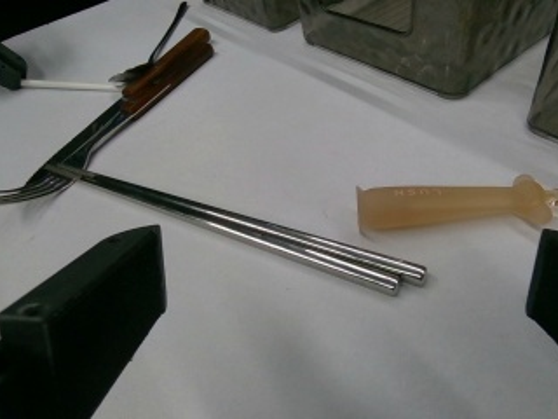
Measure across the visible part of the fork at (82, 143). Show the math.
Real size ≈ 19.1 cm
Edges: (0, 204), (212, 48)
Size in pixels = √((212 − 0)² + (204 − 48)²) = 263 px
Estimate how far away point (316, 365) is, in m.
0.137
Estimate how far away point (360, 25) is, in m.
0.247
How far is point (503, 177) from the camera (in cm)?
18.0
